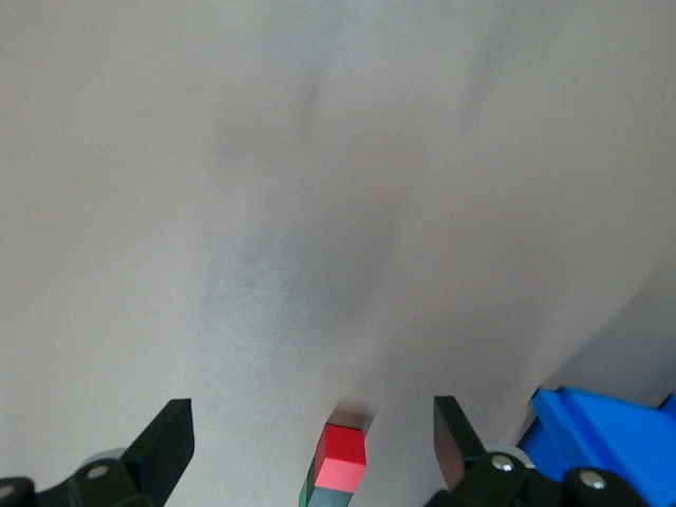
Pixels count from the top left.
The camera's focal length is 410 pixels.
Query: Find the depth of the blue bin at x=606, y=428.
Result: Around 0.300 m
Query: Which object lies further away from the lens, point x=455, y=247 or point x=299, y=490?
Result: Point x=299, y=490
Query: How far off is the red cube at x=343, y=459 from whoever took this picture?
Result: Around 0.329 m
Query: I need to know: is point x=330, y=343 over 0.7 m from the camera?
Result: No
